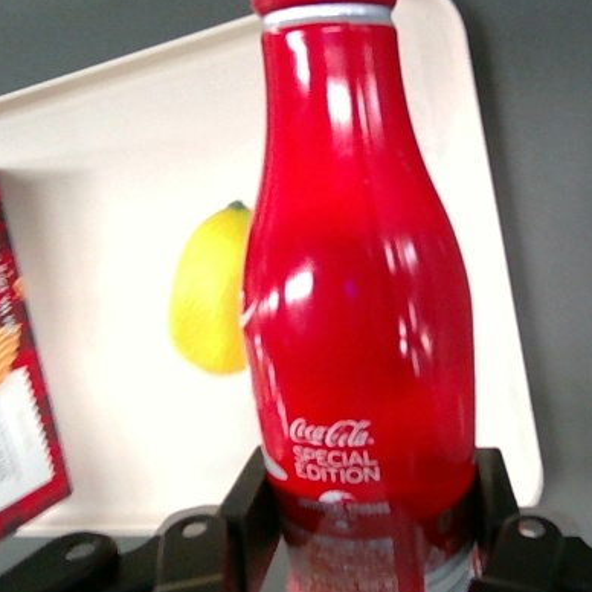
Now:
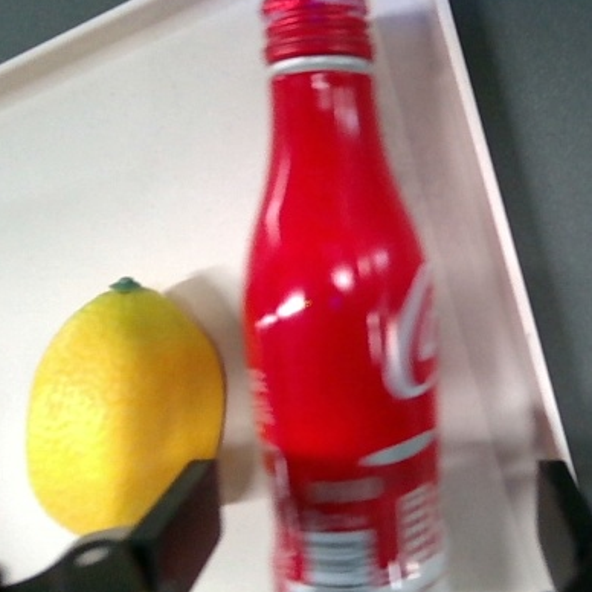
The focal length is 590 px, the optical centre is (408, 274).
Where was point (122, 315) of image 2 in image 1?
[243, 223]
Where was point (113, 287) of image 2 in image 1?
[229, 207]
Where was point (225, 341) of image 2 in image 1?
hidden
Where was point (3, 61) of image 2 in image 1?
[147, 42]
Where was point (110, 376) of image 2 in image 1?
[236, 260]
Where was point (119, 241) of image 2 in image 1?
[224, 177]
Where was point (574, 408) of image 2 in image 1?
[522, 306]
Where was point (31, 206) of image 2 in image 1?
[159, 147]
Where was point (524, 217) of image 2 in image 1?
[501, 182]
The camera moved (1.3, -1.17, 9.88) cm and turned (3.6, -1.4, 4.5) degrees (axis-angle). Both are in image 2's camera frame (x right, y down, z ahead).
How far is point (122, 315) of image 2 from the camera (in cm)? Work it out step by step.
Match in image 1: (243, 223)
Lens distortion: small
Without the rotation = (243, 223) rotated by (-3.6, 1.4, -4.5) degrees = (257, 273)
Disparity in x = 257 - 122 = 135 px
Pixels from centre = 257 - 408 = -151 px
Depth = (focal length · move right - pixels from centre · move ahead) / disparity = (590 · 1.3 - (-151) · 9.88) / 135 = (767 - (-1491.88)) / 135 = 2258.88 / 135 = 16.7 cm
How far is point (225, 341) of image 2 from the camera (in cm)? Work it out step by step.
Match in image 1: hidden, so can't triangulate
Depth ≈ 20.0 cm
